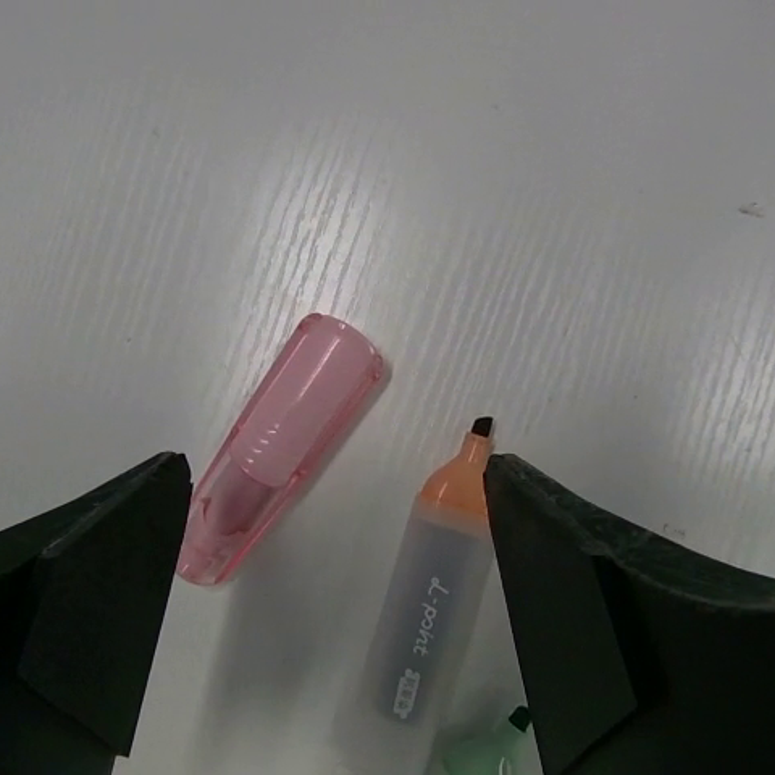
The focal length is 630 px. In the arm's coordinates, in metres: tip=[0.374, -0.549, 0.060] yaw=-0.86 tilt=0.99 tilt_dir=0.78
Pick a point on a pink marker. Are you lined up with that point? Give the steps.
Pink marker: pixel (309, 399)
Spot straight below the gripper: (349, 464)
Error right in the image ≈ -0.010 m
Error up in the image ≈ 0.018 m
Image right, in the arm's axes = (cos(yaw), sin(yaw)) = (cos(-0.86), sin(-0.86)) = (0.652, -0.758)
Image up, in the arm's axes = (-sin(yaw), cos(yaw)) = (0.758, 0.652)
Move = error right × image right + error up × image up = -0.010 × (0.652, -0.758) + 0.018 × (0.758, 0.652) = (0.007, 0.019) m
Goal = tip + move = (0.374, -0.549) + (0.007, 0.019) = (0.381, -0.530) m
Length of the move = √(0.007² + 0.019²) = 0.02025 m
Lined up (within 0.02 m)? 0.02025 ≥ 0.02, so no
